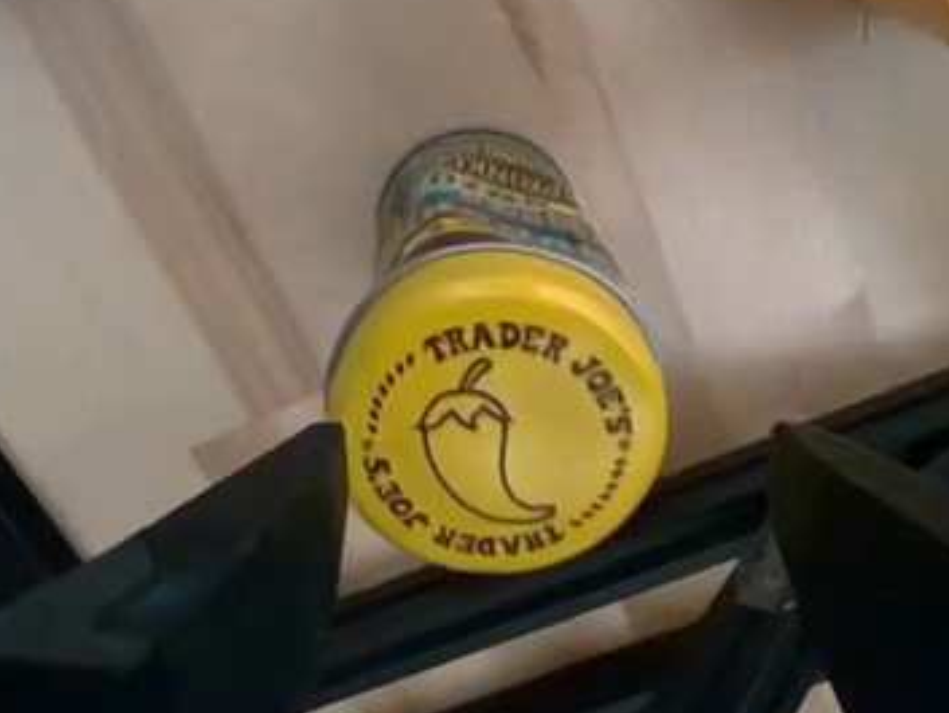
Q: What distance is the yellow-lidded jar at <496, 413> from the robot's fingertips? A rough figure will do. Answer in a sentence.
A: Right now, the yellow-lidded jar at <496, 413> is 1 cm from the gripper tips.
